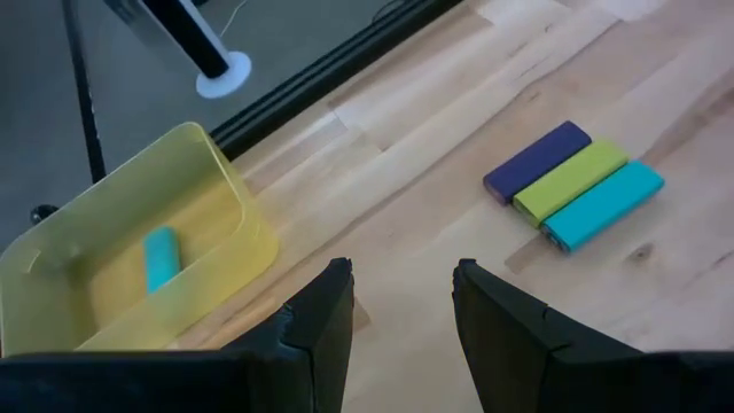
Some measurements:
If the gripper must move toward the yellow-green block at 600,158, should it shift left or right in this view? Answer: right
Would cropping away the right half of this picture keep the yellow bin at 77,304 in view? Answer: yes
